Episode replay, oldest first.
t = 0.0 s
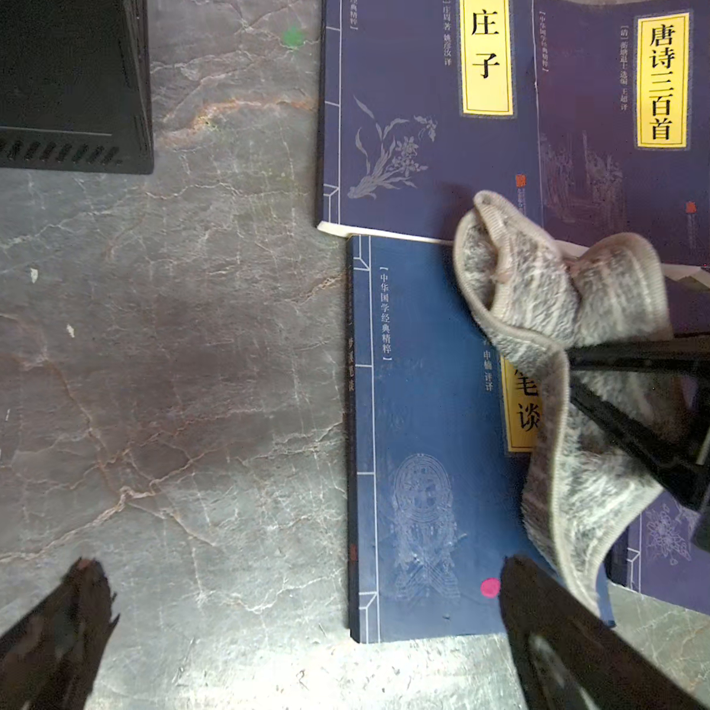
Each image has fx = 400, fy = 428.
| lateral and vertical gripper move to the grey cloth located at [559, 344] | 12.1 centimeters right / 0.5 centimeters up. |
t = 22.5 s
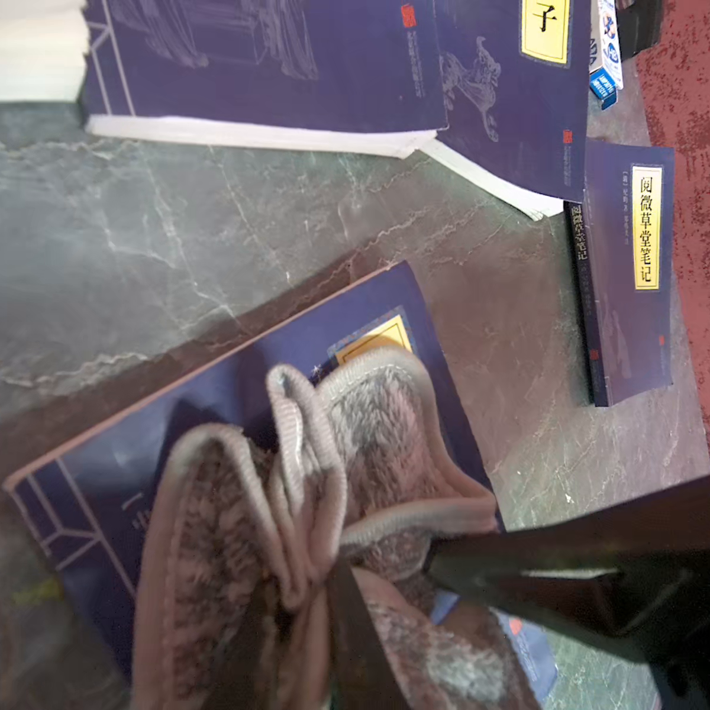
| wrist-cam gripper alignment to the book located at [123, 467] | 4.2 centimeters left / 2.4 centimeters up. |
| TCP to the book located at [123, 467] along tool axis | 0.9 centimeters. |
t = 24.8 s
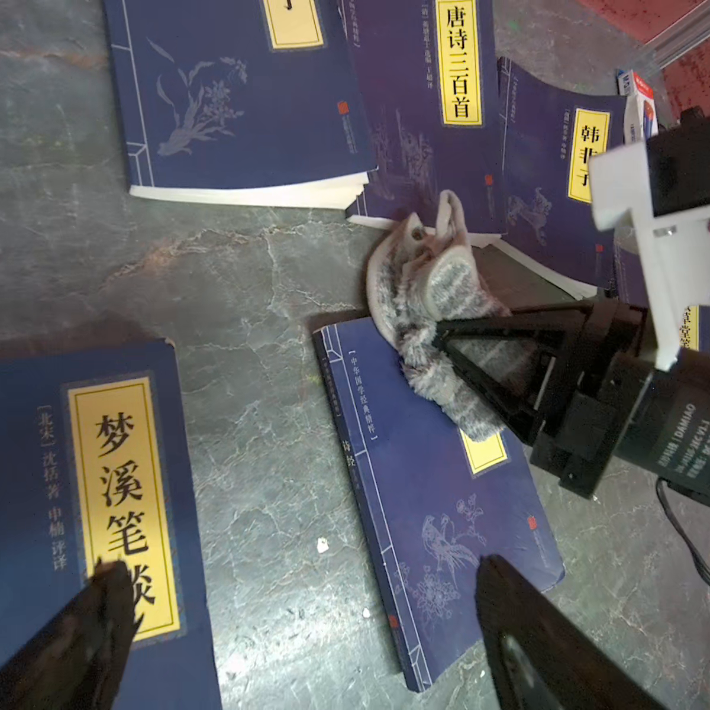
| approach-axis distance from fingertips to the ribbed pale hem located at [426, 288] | 15.3 centimeters. |
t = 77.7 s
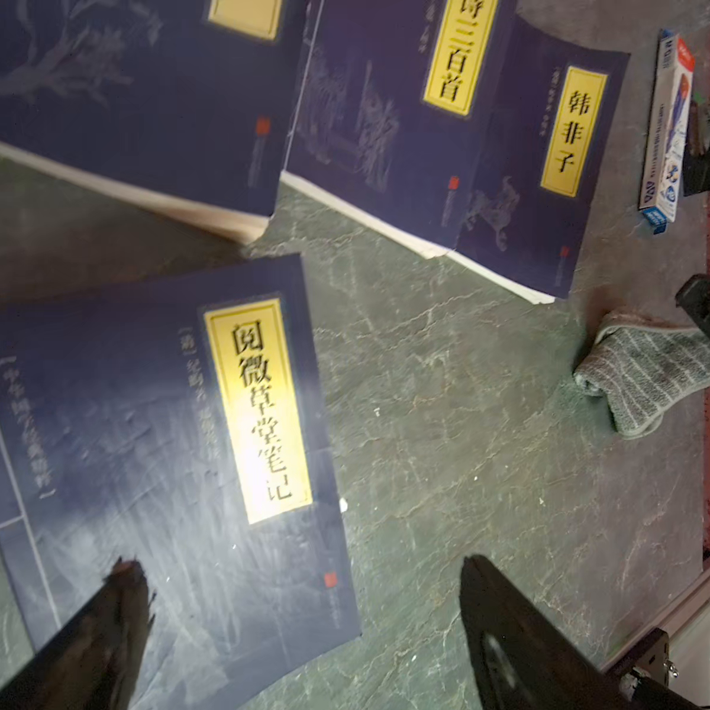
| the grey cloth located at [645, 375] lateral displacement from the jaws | 30.9 centimeters right. |
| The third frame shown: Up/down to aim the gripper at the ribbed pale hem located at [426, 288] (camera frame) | Up. |
